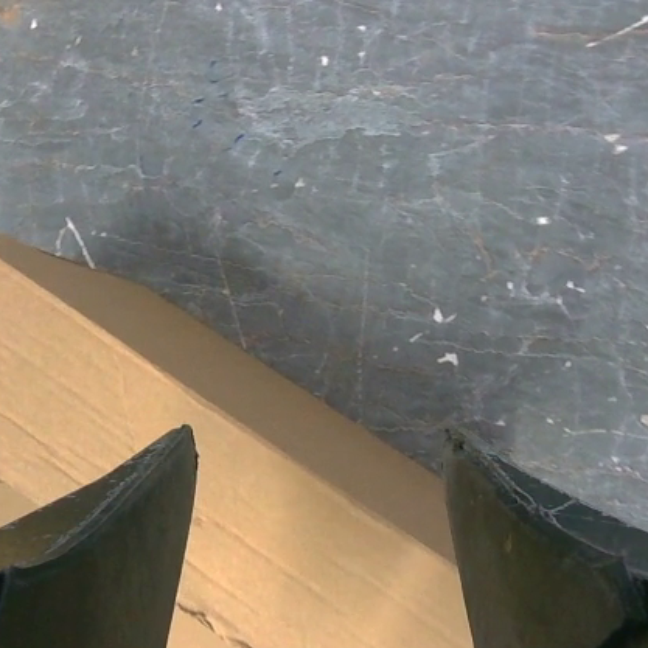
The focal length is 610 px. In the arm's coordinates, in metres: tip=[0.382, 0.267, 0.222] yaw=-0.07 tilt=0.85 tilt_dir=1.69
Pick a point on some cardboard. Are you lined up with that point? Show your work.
Cardboard: at (322, 633)
Going straight down, the gripper lands at: (395, 384)
Error right in the picture ≈ -0.003 m
Error up in the picture ≈ -0.059 m
Picture right, in the arm's axes = (cos(yaw), sin(yaw)) = (cos(-0.07), sin(-0.07)) = (0.998, -0.070)
Picture up, in the arm's axes = (-sin(yaw), cos(yaw)) = (0.070, 0.998)
Move = error right × picture right + error up × picture up = -0.003 × (0.998, -0.070) + (-0.059) × (0.070, 0.998) = (-0.007, -0.059) m
New position = tip + move = (0.382, 0.267) + (-0.007, -0.059) = (0.375, 0.208) m
Length of the move = √((-0.007)² + (-0.059)²) = 0.059 m
Lined up (within 0.02 m)? 0.059 ≥ 0.02, so no
